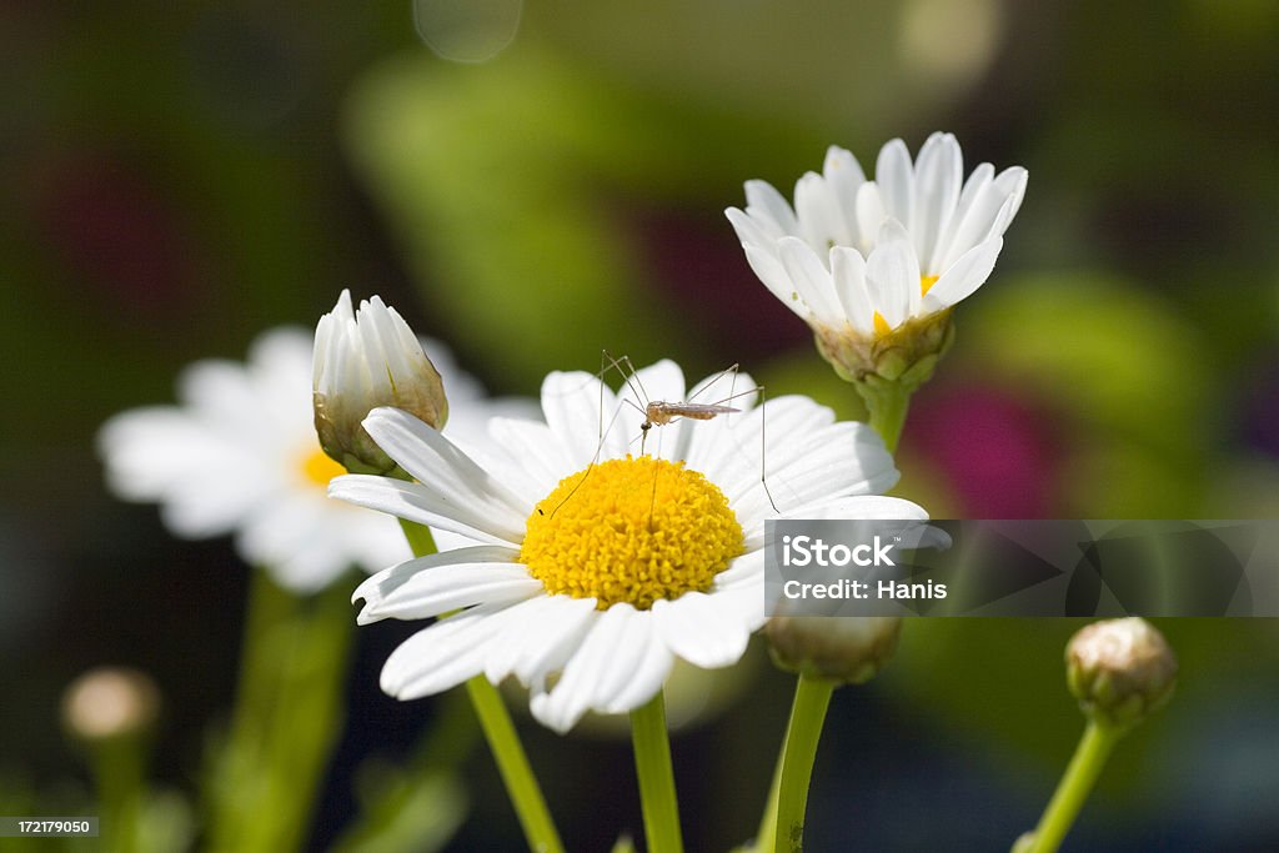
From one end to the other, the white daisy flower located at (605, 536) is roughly 4 centimetres.
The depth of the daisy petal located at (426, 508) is 13 centimetres.
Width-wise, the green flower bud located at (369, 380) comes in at 1 centimetre.
